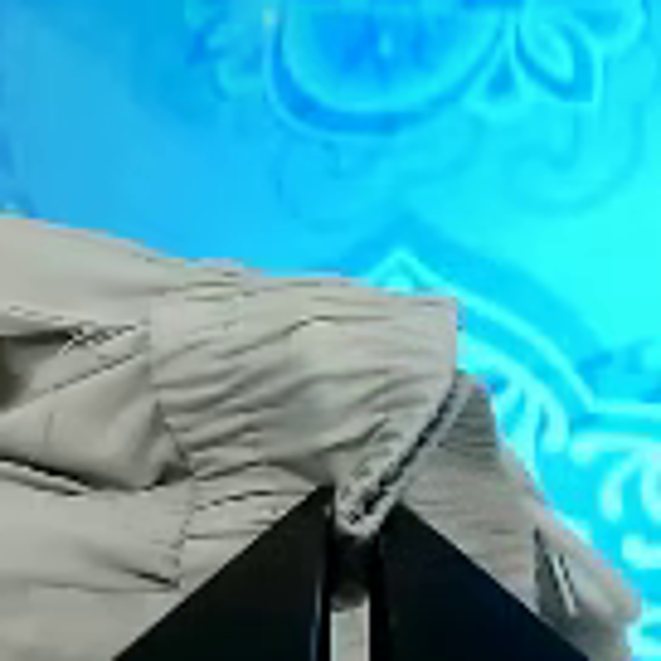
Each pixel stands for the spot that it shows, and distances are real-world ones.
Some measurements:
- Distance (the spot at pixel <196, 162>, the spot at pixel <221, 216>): 40 mm.
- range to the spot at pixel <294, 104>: 653 mm.
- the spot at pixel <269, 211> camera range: 643 mm.
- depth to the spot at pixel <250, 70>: 672 mm.
